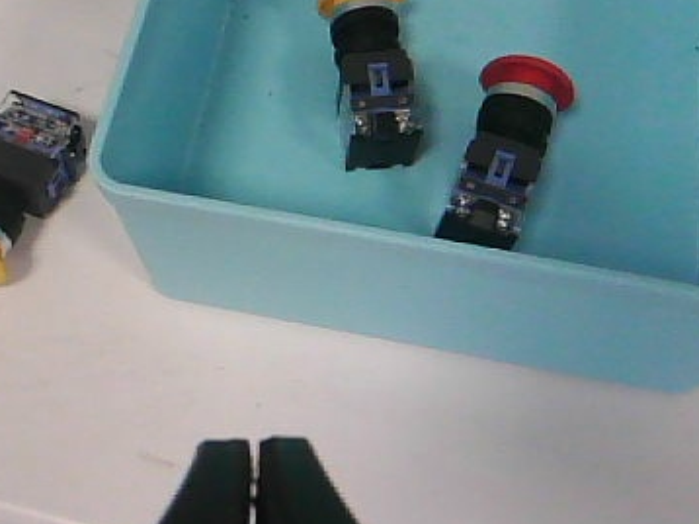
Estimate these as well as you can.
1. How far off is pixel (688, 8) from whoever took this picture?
~47cm.
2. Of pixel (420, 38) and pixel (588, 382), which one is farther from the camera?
Pixel (420, 38).
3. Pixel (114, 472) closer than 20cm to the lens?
No.
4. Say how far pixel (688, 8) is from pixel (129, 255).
~28cm.
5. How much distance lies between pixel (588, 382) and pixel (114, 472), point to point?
~19cm.
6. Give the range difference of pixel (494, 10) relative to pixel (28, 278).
~8cm.
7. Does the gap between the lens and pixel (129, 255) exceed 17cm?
Yes.
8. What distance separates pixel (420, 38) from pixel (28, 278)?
~21cm.
